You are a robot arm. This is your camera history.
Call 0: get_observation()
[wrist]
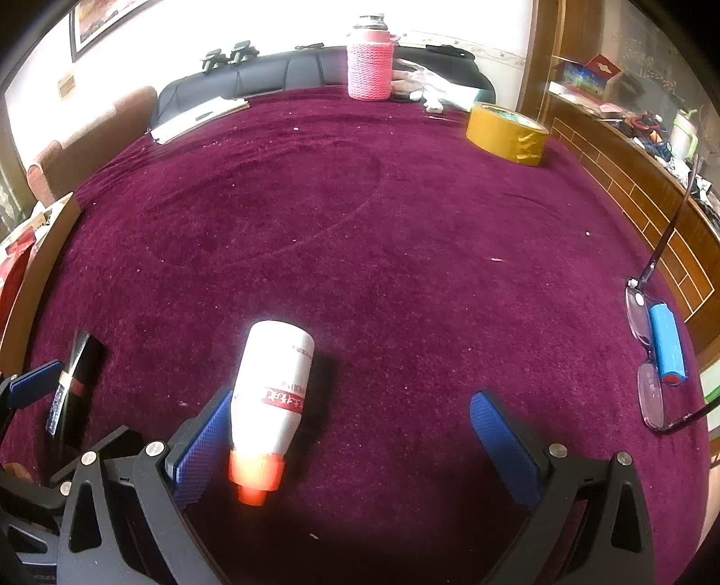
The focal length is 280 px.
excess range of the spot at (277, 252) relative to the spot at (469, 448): 0.06 m
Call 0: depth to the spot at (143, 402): 0.11 m
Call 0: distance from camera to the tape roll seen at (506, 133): 0.24 m
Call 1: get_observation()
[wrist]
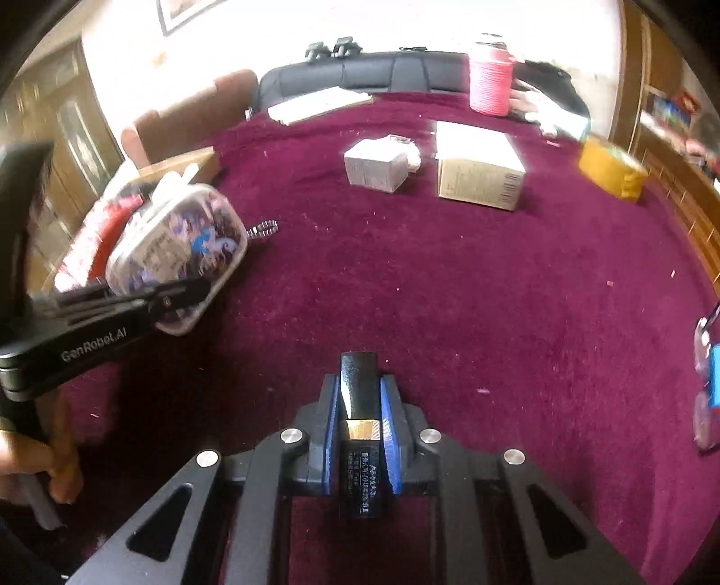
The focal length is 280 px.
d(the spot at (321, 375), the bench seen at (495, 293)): 0.11 m
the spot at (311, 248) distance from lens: 0.20 m
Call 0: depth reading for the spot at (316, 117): 0.31 m
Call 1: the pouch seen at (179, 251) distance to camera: 0.15 m
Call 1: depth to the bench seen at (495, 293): 0.16 m
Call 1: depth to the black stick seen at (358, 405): 0.11 m
